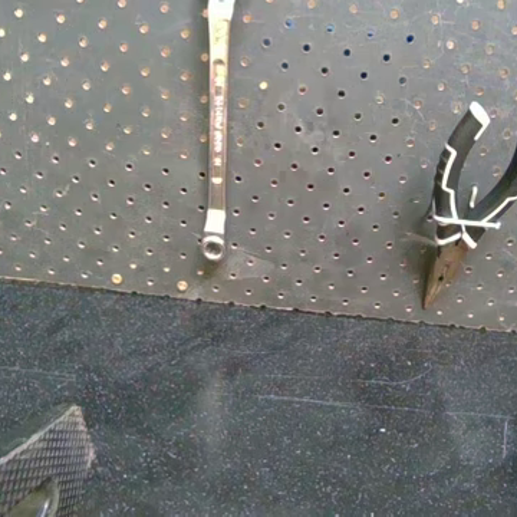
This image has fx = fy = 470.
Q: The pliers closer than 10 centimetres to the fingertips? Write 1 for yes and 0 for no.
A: 0
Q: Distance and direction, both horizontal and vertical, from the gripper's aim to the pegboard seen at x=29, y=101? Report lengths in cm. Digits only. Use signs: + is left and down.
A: (+20.0, -3.1)
